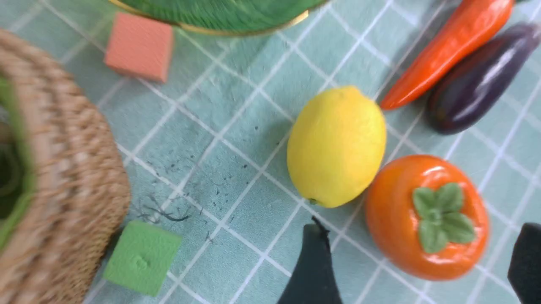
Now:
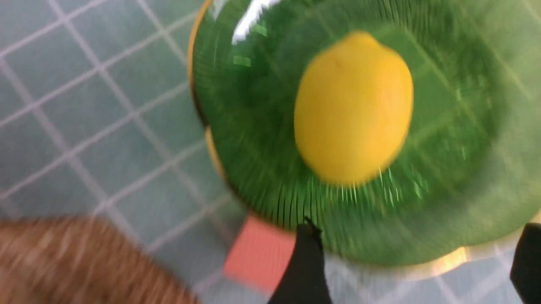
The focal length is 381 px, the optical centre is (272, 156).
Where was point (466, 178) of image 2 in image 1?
out of view
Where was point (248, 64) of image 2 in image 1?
out of view
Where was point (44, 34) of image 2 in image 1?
out of view
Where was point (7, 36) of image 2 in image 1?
out of view
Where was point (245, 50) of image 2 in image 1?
out of view
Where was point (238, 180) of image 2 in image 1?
out of view
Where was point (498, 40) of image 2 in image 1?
out of view
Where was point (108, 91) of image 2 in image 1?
out of view
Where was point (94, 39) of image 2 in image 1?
out of view
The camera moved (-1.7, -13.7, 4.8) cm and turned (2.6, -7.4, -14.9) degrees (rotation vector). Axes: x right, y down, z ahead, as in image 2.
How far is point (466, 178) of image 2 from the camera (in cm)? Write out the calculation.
In image 1: out of view, so can't triangulate
Depth ≈ 25.9 cm
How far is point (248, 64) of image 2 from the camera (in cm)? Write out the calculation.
In image 1: out of view, so can't triangulate
Depth ≈ 25.9 cm
